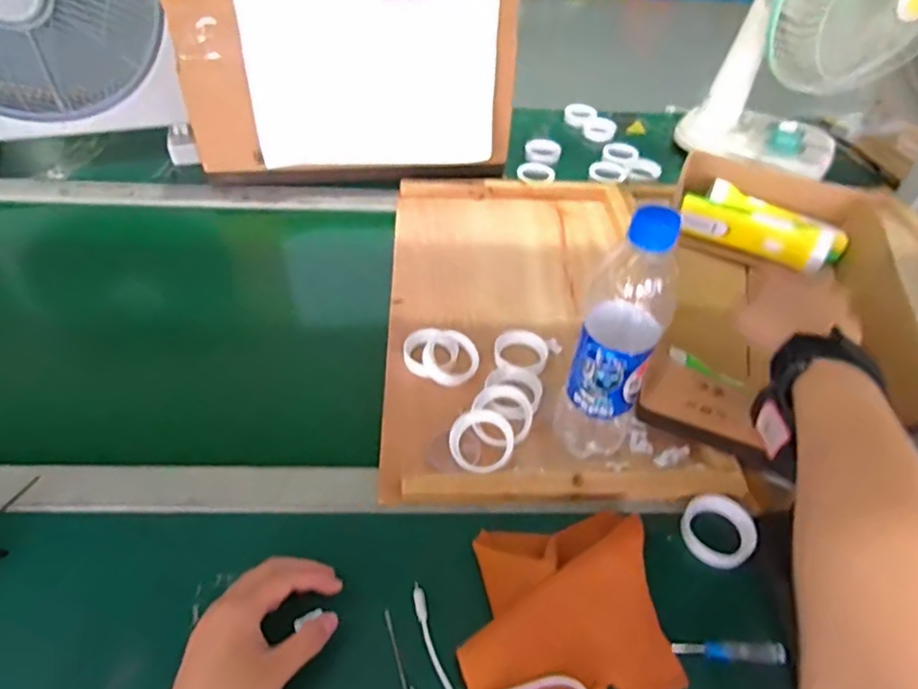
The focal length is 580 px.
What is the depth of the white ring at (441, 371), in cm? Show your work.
Opposite edges: (421, 357), (479, 357)
Actual span ≈ 5.7 cm
Span in the image = 479 − 421 = 58 px
Distance = focal length × actual span ÷ span in the image = 580 × 5.7 ÷ 58 = 57.0 cm
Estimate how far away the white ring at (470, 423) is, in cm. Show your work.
Opposite edges: (448, 441), (514, 441)
Actual span ≈ 5.7 cm
Span in the image = 514 − 448 = 66 px
Distance = focal length × actual span ÷ span in the image = 580 × 5.7 ÷ 66 = 50.1 cm
